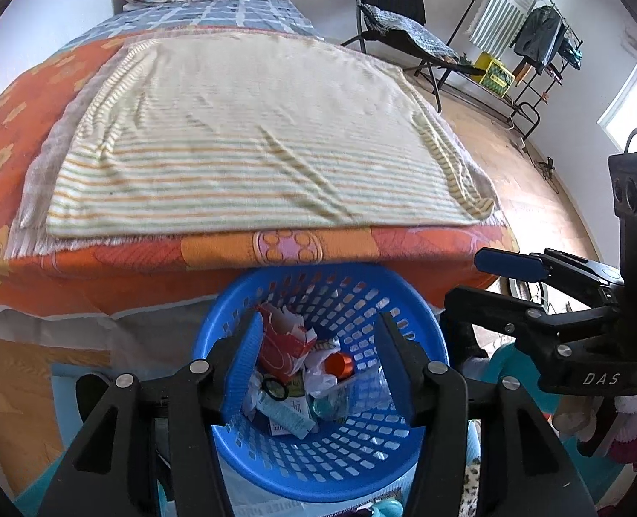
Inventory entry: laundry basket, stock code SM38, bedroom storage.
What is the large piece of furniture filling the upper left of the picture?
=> It is a bed.
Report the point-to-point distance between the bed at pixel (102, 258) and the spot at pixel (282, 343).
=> They're about 8.8in apart.
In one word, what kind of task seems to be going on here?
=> Tidying
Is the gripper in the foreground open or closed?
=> The gripper is open.
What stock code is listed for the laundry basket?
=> The listed stock code is SM38.
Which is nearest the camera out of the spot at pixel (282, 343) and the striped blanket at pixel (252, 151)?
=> The striped blanket is closer to the camera.
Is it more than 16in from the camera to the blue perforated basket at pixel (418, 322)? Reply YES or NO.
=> NO
